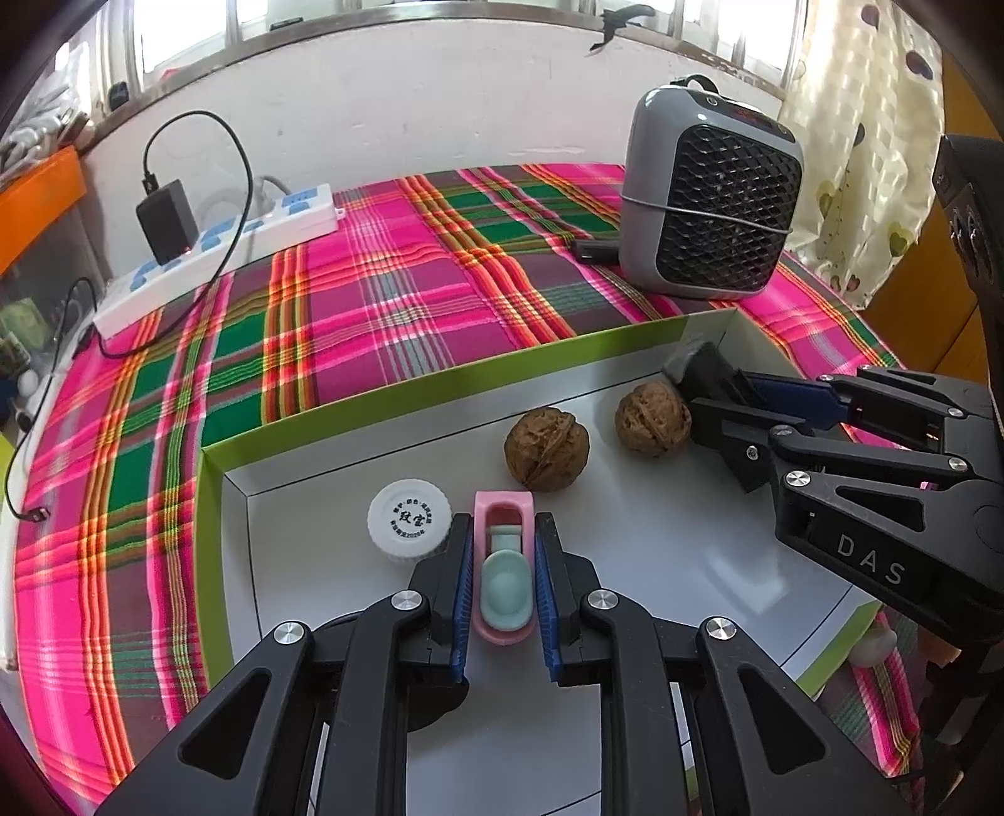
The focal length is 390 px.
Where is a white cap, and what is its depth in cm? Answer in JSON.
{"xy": [409, 516], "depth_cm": 11.1}
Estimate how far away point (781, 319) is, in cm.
21.7
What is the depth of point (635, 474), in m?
0.142
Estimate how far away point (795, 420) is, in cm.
10.0
